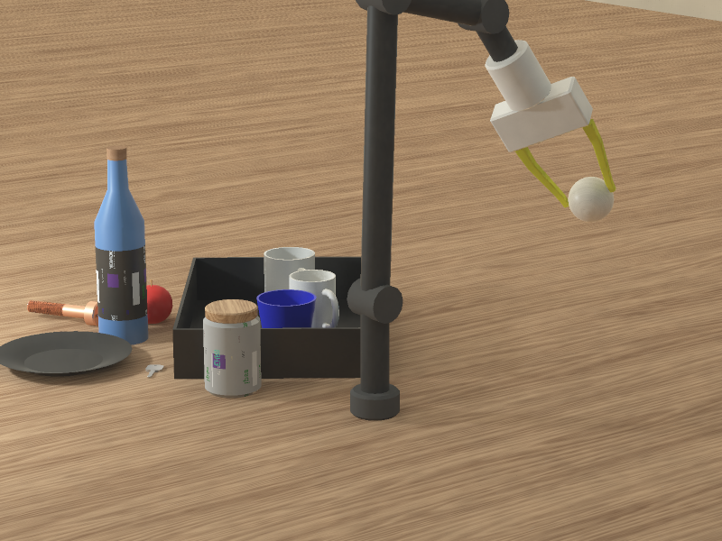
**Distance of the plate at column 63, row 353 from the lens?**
Approximately 9.1 feet.

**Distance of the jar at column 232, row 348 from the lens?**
Approximately 8.4 feet.

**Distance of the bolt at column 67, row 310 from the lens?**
Approximately 9.6 feet.

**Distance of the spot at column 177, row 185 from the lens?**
Approximately 12.8 feet.

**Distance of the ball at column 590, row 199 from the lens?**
Approximately 8.8 feet.

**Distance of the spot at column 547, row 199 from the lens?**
Approximately 12.3 feet.

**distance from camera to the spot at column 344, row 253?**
11.0 feet from the camera.

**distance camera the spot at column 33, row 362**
I'd estimate 9.0 feet.

